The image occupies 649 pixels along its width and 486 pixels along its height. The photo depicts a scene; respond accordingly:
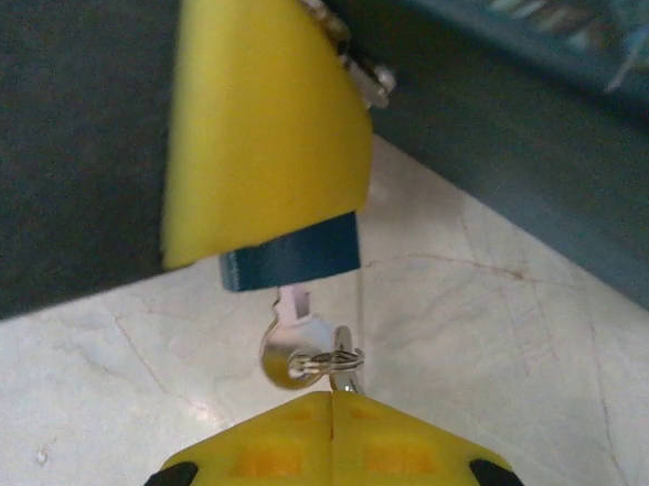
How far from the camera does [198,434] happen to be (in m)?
0.126

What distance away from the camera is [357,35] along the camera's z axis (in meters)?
0.063

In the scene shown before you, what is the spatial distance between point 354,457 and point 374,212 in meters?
0.067

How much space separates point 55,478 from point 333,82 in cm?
15.9

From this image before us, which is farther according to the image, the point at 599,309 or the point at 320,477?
the point at 599,309

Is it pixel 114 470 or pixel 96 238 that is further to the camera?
pixel 114 470

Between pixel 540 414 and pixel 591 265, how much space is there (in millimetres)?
36

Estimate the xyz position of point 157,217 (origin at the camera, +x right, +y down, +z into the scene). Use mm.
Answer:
(-16, -2, 42)

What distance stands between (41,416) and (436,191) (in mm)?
150

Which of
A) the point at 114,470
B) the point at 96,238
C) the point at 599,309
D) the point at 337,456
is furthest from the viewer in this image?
the point at 114,470

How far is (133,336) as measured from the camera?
13.8cm

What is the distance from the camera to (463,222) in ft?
0.356

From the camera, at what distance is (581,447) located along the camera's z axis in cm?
9.3

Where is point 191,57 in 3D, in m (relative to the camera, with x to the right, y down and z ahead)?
(-0.013, -0.018, 0.042)

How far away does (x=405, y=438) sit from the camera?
0.231 feet

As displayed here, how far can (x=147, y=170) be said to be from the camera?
1.64 inches

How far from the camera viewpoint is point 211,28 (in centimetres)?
4.2

